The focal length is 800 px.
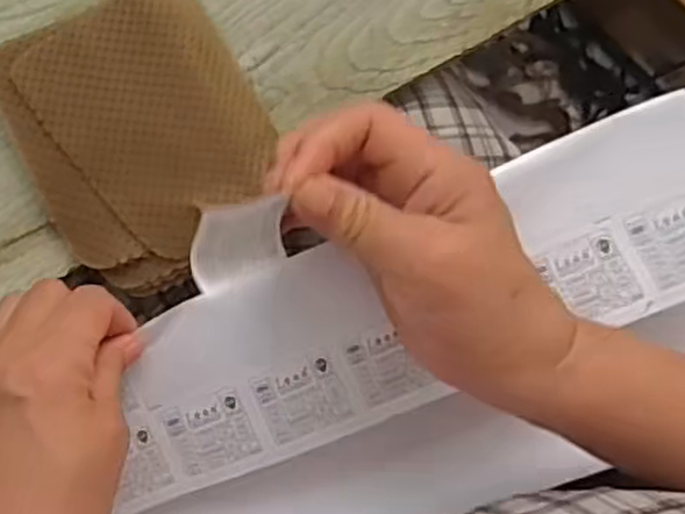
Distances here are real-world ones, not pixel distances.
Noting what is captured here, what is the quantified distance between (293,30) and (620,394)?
0.211m

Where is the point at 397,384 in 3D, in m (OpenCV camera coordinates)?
(0.021, 0.056, 0.385)

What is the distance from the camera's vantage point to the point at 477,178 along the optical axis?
30.6 centimetres

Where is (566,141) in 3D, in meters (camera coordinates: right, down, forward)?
(0.096, -0.054, 0.393)

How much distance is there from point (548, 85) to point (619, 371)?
70.0cm

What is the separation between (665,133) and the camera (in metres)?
0.398

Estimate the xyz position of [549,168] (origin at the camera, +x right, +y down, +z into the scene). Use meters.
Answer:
(0.088, -0.042, 0.393)

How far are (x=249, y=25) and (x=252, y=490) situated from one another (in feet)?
0.799

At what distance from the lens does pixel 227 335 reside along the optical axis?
36.6 centimetres

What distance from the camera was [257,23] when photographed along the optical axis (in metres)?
0.393

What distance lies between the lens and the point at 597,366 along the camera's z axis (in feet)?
1.056

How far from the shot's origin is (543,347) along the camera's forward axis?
313mm

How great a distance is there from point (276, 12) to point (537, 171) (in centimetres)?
14.3

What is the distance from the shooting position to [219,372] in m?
0.368

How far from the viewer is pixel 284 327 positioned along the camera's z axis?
1.219 ft

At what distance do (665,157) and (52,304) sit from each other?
0.908ft

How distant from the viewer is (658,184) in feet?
1.303
